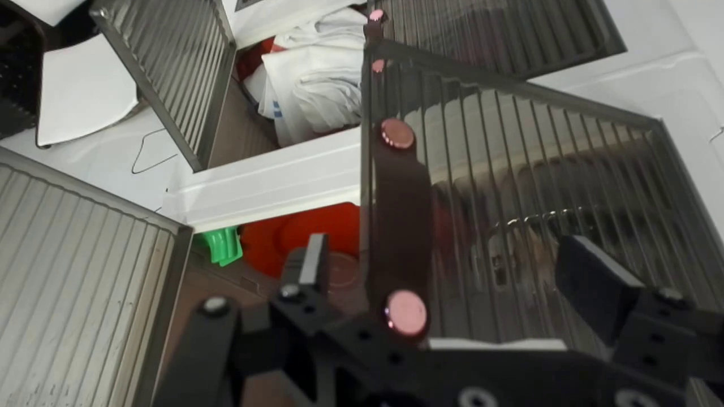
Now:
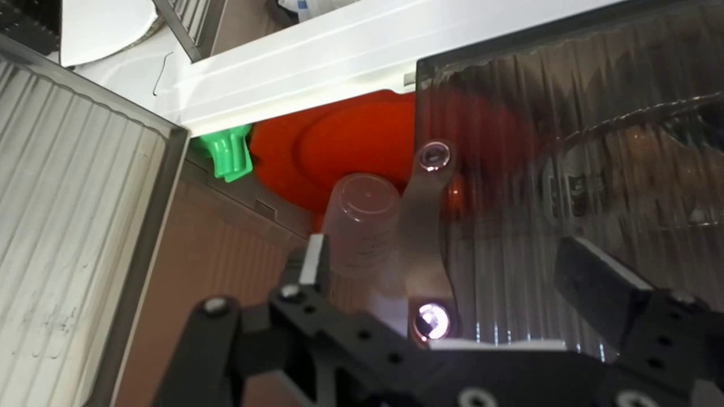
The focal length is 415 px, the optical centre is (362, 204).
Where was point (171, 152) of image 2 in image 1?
[179, 246]
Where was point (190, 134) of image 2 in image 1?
[194, 231]
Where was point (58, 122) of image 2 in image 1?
[98, 234]
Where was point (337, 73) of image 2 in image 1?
[312, 190]
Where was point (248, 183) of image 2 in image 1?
[238, 266]
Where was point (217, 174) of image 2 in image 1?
[213, 260]
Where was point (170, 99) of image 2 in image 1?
[176, 202]
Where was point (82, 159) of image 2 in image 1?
[114, 261]
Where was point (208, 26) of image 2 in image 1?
[205, 142]
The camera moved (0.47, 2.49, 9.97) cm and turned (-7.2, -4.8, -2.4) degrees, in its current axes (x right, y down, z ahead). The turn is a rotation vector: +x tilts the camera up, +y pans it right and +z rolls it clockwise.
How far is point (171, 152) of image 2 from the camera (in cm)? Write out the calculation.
Same point in image 1: (179, 246)
Lens distortion: small
Corrected for the turn = (179, 246) rotated by (7.2, 4.8, 2.4) degrees = (219, 186)
Parallax in x = 219 - 171 = 48 px
Pixels from centre = 219 - 362 = -143 px
Depth = (focal length × move right - pixels from centre × move ahead) / parallax = (415 × 0.47 - (-143) × 9.97) / 48 = (195.05 - (-1425.71)) / 48 = 1620.76 / 48 = 33.8 cm
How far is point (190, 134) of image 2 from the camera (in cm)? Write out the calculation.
Same point in image 1: (194, 231)
Lens distortion: small
Corrected for the turn = (194, 231) rotated by (7.2, 4.8, 2.4) degrees = (233, 173)
Parallax in x = 233 - 190 = 43 px
Pixels from centre = 233 - 362 = -129 px
Depth = (focal length × move right - pixels from centre × move ahead) / parallax = (415 × 0.47 - (-129) × 9.97) / 43 = (195.05 - (-1286.13)) / 43 = 1481.18 / 43 = 34.4 cm
